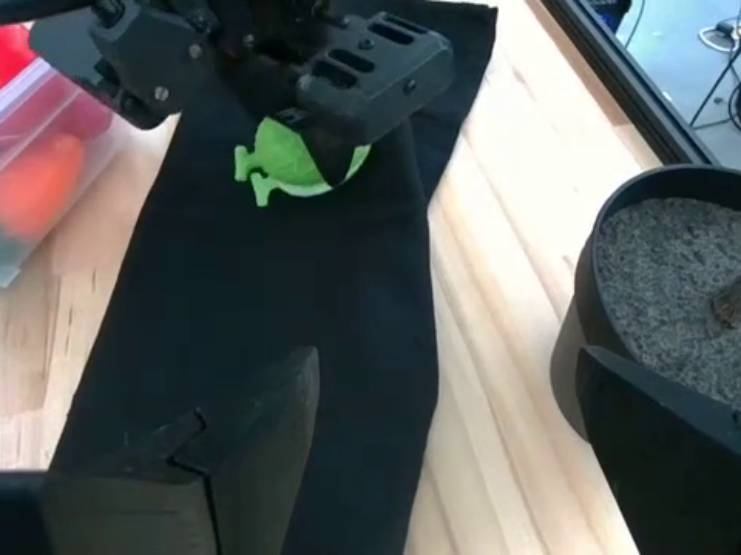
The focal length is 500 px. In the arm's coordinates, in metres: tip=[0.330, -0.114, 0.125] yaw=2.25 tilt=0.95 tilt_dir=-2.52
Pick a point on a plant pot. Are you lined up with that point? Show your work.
Plant pot: at (732, 190)
Spot straight below the gripper: (406, 491)
Offset right in the picture: about 0.131 m
Offset up in the picture: about 0.106 m
Picture right, in the arm's axes = (cos(yaw), sin(yaw)) = (cos(2.25), sin(2.25)) = (-0.628, 0.778)
Picture up, in the arm's axes = (-sin(yaw), cos(yaw)) = (-0.778, -0.628)
Move = offset right * picture right + offset up * picture up = 0.131 * (-0.628, 0.778) + 0.106 * (-0.778, -0.628) = (-0.165, 0.035) m
Target = tip + move = (0.330, -0.114) + (-0.165, 0.035) = (0.165, -0.079) m
Length of the move = sqrt((-0.165)^2 + 0.035^2) = 0.169 m
Lined up (within 0.02 m)? 0.169 >= 0.02, so no
